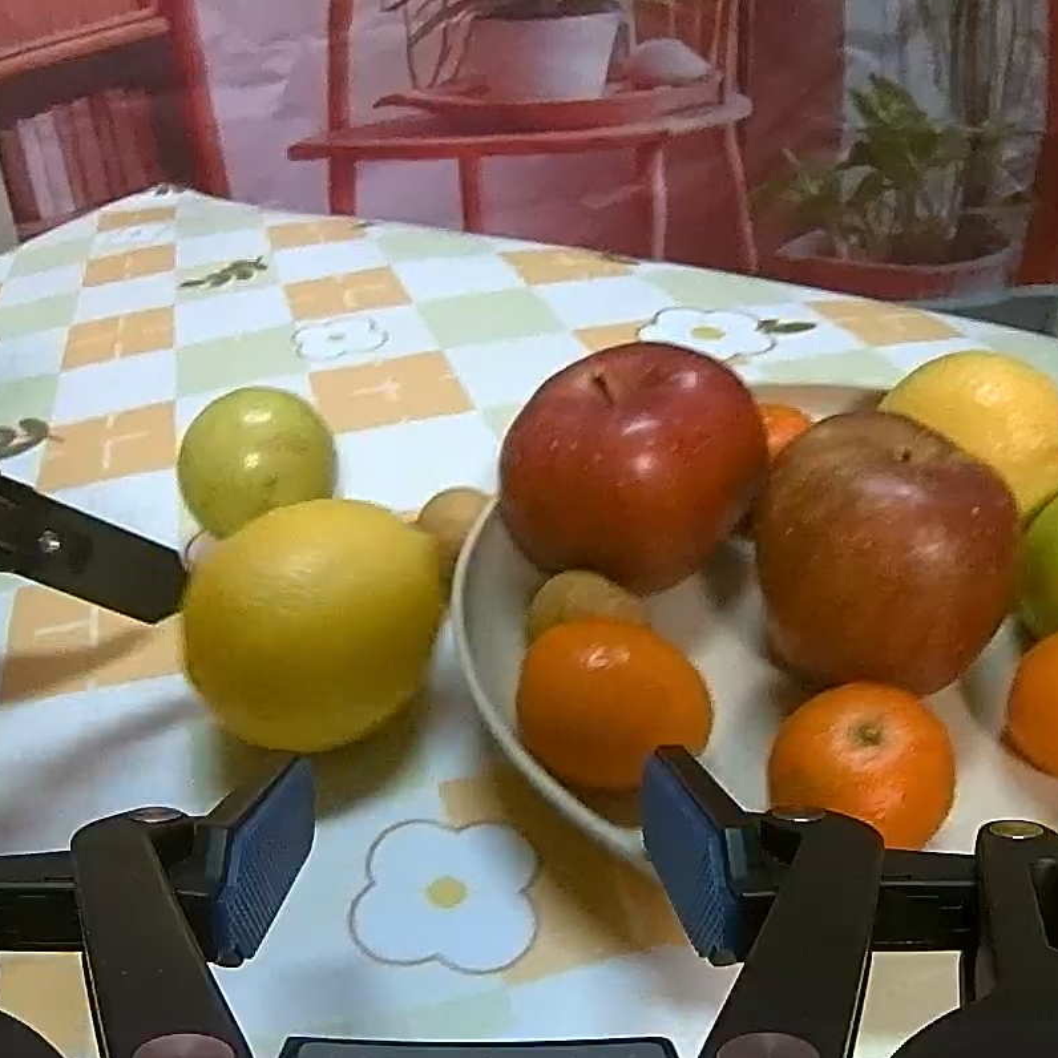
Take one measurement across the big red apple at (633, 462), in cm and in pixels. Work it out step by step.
Actual span ~ 6.0 cm
Opposite edges: (606, 576), (662, 345)
Span in pixels = sqrt((662 - 606)**2 + (576 - 345)**2) = 238 px
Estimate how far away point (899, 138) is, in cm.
95.9
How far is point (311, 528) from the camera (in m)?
0.209
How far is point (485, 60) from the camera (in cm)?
84.5
